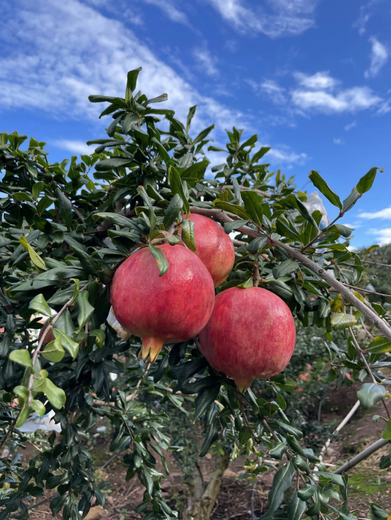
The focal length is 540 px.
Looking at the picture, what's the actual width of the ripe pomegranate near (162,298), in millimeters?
It measures about 90 mm.
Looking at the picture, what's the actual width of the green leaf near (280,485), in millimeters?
It measures about 18 mm.
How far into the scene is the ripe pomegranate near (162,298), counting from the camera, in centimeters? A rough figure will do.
The depth is 47 cm.
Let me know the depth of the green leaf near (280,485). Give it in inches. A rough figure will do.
Looks like 23 in.
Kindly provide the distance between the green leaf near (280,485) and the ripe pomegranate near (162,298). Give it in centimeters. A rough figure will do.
About 26 cm apart.
